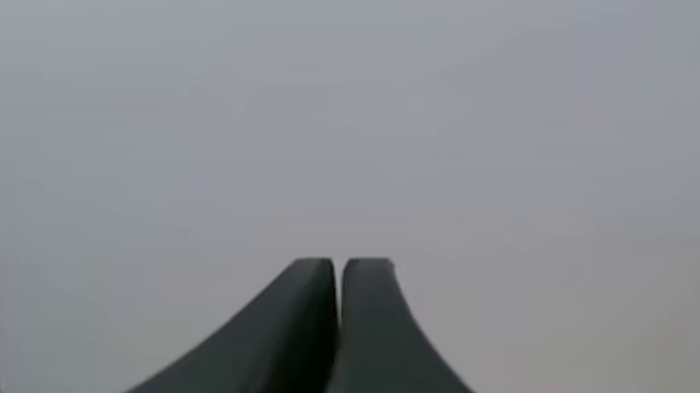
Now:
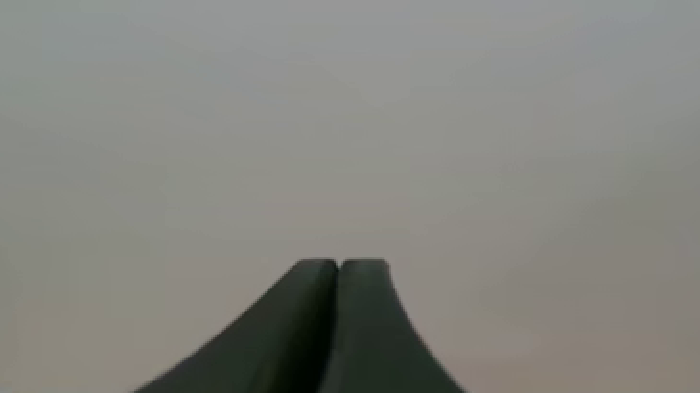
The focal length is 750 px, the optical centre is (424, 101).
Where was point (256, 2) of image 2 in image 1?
[446, 106]
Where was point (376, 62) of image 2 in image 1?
[565, 160]
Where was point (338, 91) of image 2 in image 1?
[527, 189]
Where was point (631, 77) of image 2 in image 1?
out of view
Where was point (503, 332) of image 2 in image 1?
out of view
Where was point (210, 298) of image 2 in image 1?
out of view
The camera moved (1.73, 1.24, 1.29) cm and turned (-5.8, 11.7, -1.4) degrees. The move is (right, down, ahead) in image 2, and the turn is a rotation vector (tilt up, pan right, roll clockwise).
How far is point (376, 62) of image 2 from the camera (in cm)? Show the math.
Same point in image 1: (565, 160)
Lens distortion: small
With the camera's turn undone = (565, 160) rotated by (5.8, -11.7, 1.4) degrees = (409, 85)
Disparity in x = 409 - 376 = 33 px
Pixels from centre = 409 - 424 = -15 px
Depth = (focal length × move right - pixels from centre × move ahead) / disparity = (750 × 1.73 - (-15) × 1.29) / 33 = (1297.5 - (-19.35)) / 33 = 1316.85 / 33 = 39.9 cm
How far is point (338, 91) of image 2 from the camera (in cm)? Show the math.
Same point in image 1: (527, 189)
Lens distortion: small
With the camera's turn undone = (527, 189) rotated by (5.8, -11.7, 1.4) degrees = (372, 113)
Disparity in x = 372 - 338 = 34 px
Pixels from centre = 372 - 424 = -52 px
Depth = (focal length × move right - pixels from centre × move ahead) / disparity = (750 × 1.73 - (-52) × 1.29) / 34 = (1297.5 - (-67.08)) / 34 = 1364.58 / 34 = 40.1 cm
